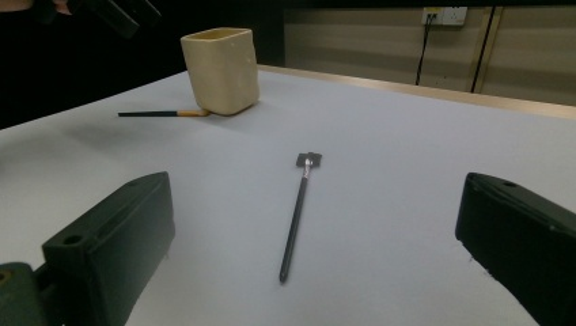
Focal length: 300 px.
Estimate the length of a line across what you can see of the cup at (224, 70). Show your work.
Real size ≈ 9.9 cm
Opposite edges: (189, 76), (256, 66)
Size in the image = √((256 - 189)² + (76 - 66)²) = 68 px
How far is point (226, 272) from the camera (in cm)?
21.1
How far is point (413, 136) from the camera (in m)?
0.346
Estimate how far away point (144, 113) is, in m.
0.476
